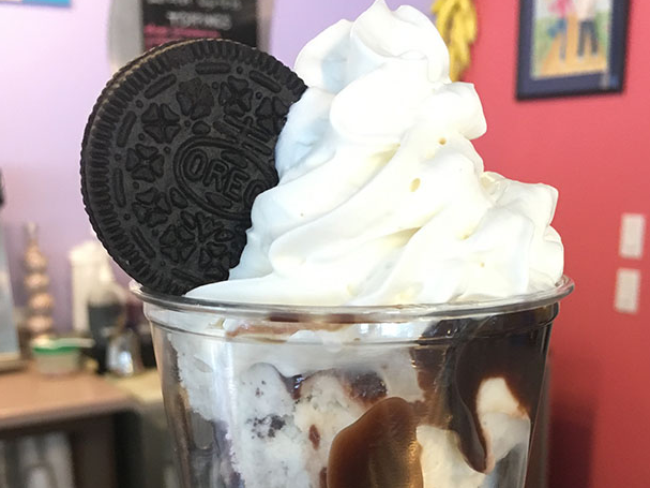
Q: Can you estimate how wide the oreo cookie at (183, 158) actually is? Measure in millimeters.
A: 45
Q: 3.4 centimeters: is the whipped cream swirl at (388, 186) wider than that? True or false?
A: True.
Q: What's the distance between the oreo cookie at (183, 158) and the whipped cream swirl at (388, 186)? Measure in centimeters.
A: 3.6
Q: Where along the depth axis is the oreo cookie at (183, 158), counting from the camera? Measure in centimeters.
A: 23.3
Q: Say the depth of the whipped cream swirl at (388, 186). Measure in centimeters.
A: 23.1
